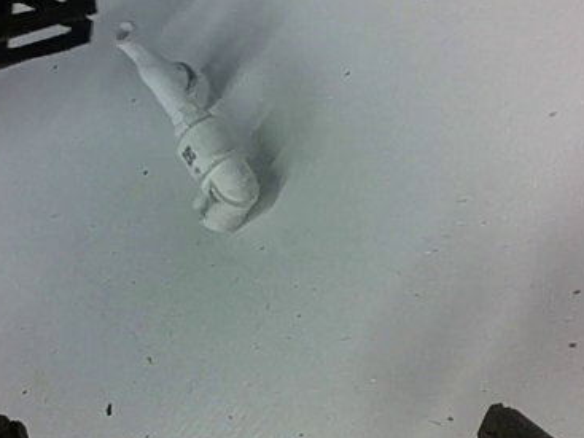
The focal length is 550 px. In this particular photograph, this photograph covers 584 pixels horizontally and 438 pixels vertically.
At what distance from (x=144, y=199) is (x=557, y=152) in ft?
0.948

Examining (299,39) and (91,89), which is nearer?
(299,39)

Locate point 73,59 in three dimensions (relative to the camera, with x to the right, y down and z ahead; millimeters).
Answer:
(-217, -157, 500)

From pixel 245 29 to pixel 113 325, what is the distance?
259 millimetres

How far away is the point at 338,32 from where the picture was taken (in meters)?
0.404

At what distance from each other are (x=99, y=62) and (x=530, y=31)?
379mm

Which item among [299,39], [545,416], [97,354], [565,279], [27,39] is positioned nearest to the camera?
[545,416]

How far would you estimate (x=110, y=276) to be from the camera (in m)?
0.379

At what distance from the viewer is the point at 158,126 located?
423 millimetres

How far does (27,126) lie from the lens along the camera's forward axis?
48.2 centimetres

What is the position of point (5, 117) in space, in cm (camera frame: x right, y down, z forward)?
(-29.3, -10.1, 50.2)

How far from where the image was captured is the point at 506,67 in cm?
34.6

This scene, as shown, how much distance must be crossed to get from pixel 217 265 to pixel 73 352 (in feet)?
0.409

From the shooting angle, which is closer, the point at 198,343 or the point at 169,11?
the point at 198,343

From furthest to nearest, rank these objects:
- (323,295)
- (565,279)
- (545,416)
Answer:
(323,295)
(565,279)
(545,416)

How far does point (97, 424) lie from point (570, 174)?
34.0cm

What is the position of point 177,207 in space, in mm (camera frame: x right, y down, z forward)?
(-81, -8, 385)

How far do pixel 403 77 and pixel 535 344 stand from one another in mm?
199

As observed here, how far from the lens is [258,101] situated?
401 millimetres

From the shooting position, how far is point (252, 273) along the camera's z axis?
34.6cm

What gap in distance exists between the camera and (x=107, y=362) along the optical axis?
35.2cm

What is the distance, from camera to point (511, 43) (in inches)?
13.86

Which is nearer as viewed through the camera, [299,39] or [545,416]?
[545,416]
